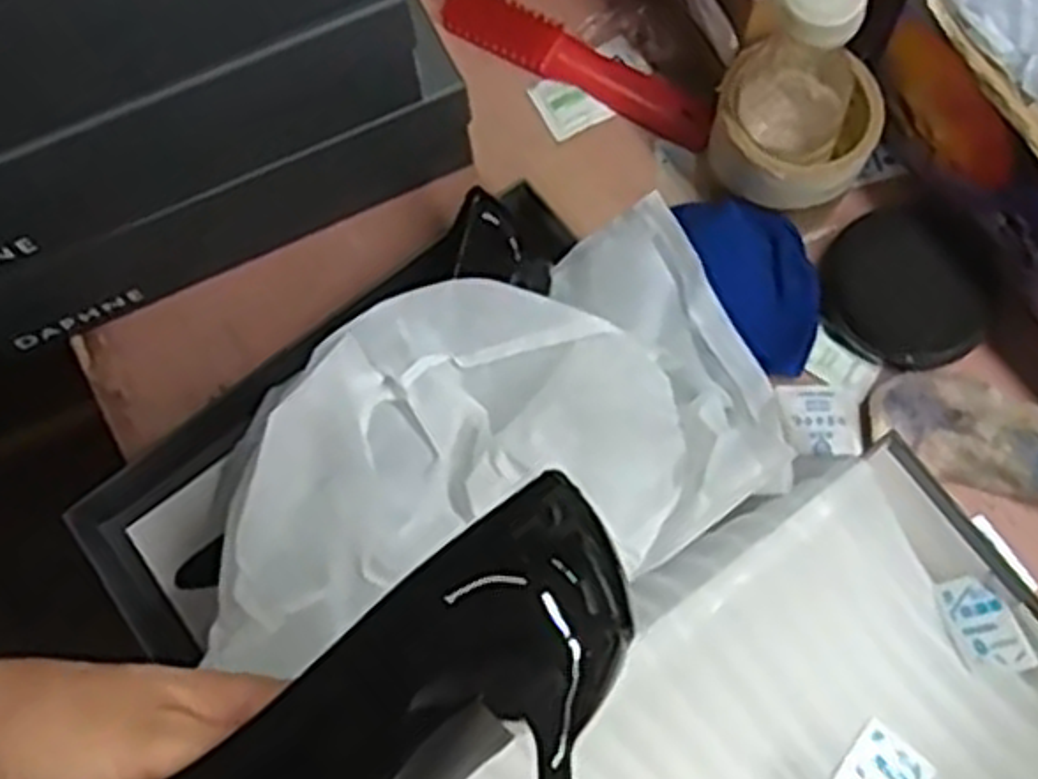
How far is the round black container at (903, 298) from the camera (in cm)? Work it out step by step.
Endpoints: (820, 291), (984, 291)
Actual size ≈ 9.2 cm
Size in the image = 984 − 820 = 164 px
Focal length ≈ 1120 px
Depth = focal length × actual size / size in the image = 1120 × 9.2 / 164 = 62.8 cm
